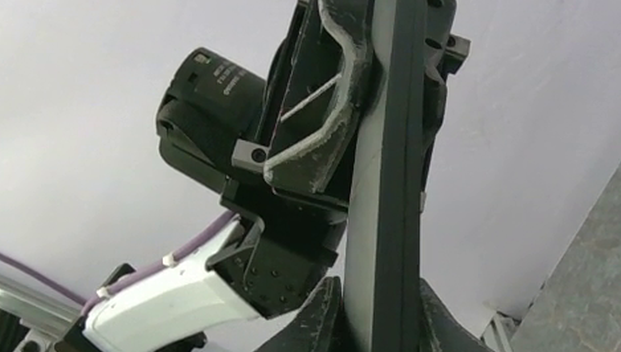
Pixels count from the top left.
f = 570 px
Could you estimate how far the spot at (85, 241) is from the camera?
Answer:
84.2 centimeters
Based on this photo, what's the distance between the spot at (599, 348) and the spot at (143, 238)?
Answer:
60.5 centimeters
Measure how far the spot at (362, 81) and the spot at (494, 211) are from each other.
Answer:
64.1 centimeters
quick check: the spot at (7, 312) or the spot at (510, 91) closer to cam?
Answer:
The spot at (510, 91)
Need the farther of the spot at (143, 238) and the spot at (362, 81) from the camera.
Answer:
The spot at (143, 238)
Distance of the spot at (7, 312) relative to the spot at (510, 91)?
Answer:
77.4 centimeters
Please tell me the depth of the spot at (599, 348) as seen from the camera.
Answer:
48.8 centimeters
